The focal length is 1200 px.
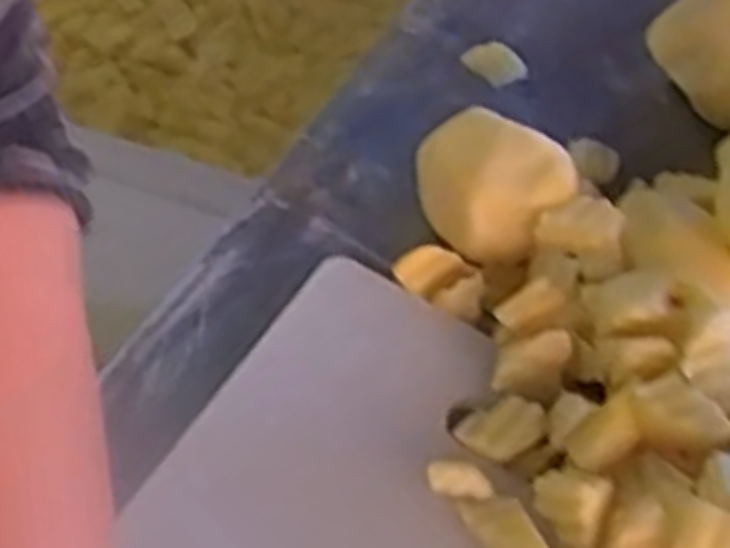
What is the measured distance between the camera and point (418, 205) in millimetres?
480

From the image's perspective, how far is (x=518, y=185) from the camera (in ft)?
1.45

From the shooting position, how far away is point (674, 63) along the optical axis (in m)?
0.52

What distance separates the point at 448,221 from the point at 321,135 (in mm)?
76

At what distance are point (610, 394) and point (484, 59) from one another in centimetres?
18.8

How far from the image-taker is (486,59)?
0.53 m

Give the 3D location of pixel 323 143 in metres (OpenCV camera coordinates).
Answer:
(-0.017, -0.054, 0.493)

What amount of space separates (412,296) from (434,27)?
164 millimetres

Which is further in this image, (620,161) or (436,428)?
(620,161)

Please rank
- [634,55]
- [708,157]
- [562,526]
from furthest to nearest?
[634,55], [708,157], [562,526]

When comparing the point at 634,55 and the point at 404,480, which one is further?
the point at 634,55

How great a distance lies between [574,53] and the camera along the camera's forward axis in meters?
0.55

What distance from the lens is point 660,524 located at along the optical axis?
367 mm

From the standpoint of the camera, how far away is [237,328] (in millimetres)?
439

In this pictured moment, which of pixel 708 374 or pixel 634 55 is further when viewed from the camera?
pixel 634 55

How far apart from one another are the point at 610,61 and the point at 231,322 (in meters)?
0.23

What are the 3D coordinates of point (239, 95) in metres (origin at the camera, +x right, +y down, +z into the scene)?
(-0.108, -0.154, 1.022)

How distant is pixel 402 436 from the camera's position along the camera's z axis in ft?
1.34

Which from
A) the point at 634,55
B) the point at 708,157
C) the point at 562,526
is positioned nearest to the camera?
the point at 562,526

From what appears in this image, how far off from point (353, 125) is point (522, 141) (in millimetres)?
85

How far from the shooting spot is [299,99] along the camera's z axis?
1043 millimetres

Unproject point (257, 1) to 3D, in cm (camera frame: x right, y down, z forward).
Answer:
(-9.9, -25.1, 108.9)

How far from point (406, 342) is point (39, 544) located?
205 mm
